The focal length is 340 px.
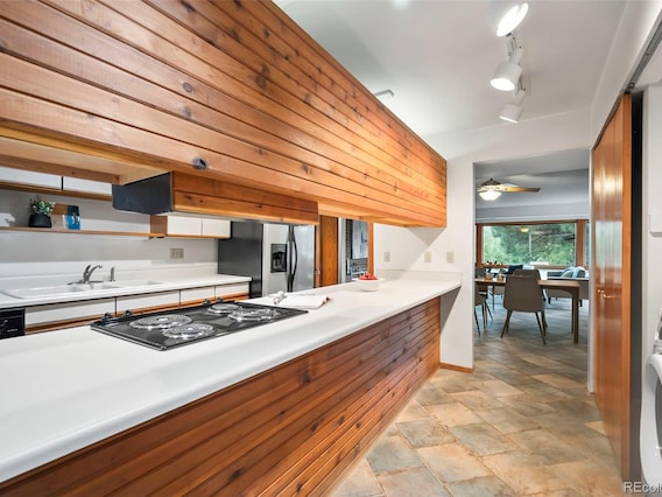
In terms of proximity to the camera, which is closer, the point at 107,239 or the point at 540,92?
the point at 540,92

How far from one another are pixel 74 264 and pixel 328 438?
2.68 meters

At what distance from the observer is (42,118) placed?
73 cm

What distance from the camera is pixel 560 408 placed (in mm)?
2668

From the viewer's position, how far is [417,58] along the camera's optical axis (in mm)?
2209

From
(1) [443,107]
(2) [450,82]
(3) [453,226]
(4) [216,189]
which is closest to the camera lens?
(4) [216,189]

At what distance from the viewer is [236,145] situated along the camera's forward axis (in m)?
1.17

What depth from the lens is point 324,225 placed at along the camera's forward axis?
5413mm

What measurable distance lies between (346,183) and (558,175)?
5.25 meters

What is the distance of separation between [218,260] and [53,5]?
3626mm

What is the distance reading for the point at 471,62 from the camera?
226cm

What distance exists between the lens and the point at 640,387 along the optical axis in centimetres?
179

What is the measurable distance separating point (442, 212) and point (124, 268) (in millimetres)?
3159

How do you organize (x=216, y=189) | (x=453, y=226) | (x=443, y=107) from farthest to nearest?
(x=453, y=226) > (x=443, y=107) > (x=216, y=189)

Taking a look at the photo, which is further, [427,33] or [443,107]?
[443,107]

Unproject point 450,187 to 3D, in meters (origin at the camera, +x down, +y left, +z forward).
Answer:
(-0.63, -1.23, 3.53)

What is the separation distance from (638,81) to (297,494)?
2.49 metres

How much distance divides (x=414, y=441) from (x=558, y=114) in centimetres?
299

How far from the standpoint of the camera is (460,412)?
8.48 feet

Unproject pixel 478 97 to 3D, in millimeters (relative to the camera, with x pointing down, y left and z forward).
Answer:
(-1213, -1183, 2763)

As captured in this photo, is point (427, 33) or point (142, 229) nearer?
point (427, 33)

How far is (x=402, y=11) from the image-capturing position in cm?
177

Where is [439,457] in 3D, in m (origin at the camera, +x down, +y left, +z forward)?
(1.24, -0.65, 2.04)
